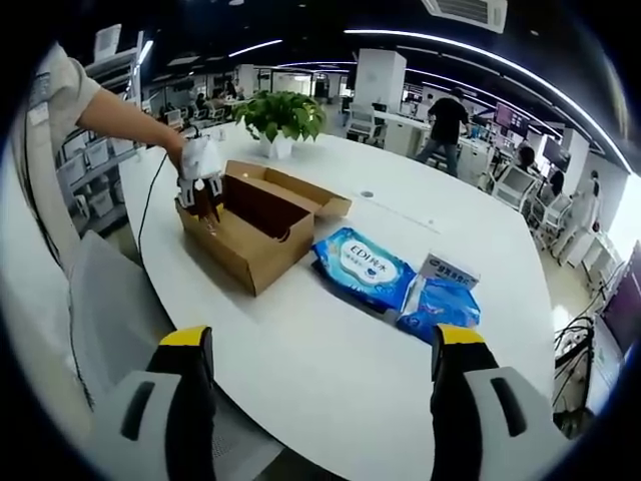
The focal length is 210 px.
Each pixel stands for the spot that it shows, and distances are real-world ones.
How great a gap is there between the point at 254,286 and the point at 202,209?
0.291 meters

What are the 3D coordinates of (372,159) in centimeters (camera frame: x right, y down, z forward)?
(23.4, -35.6, 91.2)

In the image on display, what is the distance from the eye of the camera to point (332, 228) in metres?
0.487

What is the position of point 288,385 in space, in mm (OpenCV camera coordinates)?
(-43, 195, 225)

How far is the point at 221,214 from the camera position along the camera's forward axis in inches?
19.55

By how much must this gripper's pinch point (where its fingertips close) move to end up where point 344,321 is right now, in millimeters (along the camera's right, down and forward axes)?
(24, 76, 182)

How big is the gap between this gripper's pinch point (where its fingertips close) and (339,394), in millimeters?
176

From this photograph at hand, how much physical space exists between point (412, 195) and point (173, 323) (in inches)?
29.07

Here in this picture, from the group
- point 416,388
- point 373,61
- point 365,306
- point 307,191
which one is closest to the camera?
point 416,388

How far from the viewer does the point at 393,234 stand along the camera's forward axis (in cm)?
48.8

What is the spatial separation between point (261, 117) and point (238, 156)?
242 millimetres

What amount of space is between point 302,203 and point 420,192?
1.450 feet

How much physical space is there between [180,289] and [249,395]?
9.01 inches

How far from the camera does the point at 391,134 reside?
9.252 feet

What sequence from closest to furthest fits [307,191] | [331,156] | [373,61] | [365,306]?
[365,306]
[307,191]
[331,156]
[373,61]

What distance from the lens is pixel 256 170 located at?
58.4 cm

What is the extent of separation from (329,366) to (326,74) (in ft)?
22.967

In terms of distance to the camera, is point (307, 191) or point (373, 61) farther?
point (373, 61)

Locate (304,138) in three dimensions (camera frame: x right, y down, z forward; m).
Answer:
(-0.070, -0.421, 0.836)

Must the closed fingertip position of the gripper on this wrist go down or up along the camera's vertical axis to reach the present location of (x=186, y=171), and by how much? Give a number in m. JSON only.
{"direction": "up", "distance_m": 0.172}

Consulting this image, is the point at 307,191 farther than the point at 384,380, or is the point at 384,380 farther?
the point at 307,191

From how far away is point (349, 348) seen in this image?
274 millimetres

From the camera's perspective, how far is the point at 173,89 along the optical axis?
3773mm

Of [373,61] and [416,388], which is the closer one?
[416,388]

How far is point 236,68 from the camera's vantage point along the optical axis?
15.104 ft

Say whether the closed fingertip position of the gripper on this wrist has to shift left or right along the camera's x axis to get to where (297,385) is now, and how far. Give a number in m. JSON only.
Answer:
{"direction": "left", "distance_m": 0.042}

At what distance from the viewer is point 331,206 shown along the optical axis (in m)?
0.399
